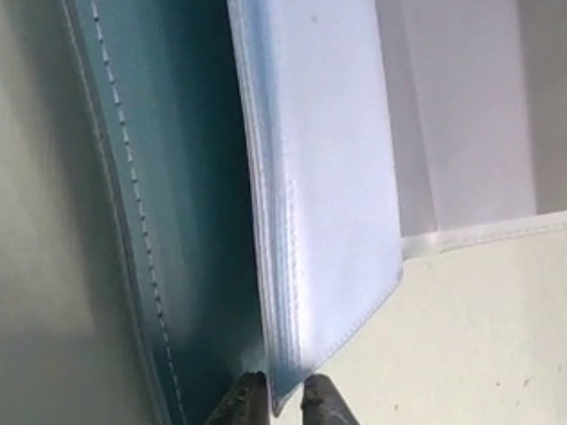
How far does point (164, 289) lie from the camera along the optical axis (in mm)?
126

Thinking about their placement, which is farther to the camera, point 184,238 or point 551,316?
point 551,316

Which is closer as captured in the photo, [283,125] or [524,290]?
[283,125]

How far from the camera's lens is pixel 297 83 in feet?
0.413

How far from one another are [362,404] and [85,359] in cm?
8.8

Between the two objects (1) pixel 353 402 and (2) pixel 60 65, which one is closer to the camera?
(2) pixel 60 65

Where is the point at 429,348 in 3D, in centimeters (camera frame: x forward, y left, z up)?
(21.7, -4.1, -3.9)

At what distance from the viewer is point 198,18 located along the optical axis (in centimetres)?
12.8

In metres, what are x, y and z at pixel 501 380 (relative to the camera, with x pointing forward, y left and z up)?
(0.259, -0.074, -0.058)

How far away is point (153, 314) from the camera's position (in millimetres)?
126

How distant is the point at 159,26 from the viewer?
0.399 ft

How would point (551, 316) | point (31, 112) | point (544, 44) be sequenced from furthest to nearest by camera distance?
point (551, 316), point (544, 44), point (31, 112)

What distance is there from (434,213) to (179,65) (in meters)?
0.077

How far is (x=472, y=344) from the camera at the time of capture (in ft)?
0.784

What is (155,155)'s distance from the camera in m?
0.122

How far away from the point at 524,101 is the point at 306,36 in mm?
67

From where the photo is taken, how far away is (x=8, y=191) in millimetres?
114

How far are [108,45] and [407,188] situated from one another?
8.0 cm

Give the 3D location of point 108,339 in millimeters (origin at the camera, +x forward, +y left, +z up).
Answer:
(129, 29, -21)

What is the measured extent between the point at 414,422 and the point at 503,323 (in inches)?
2.41

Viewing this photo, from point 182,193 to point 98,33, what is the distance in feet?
0.091

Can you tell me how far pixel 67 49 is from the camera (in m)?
0.122

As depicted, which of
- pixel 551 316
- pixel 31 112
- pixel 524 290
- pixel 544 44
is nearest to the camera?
pixel 31 112
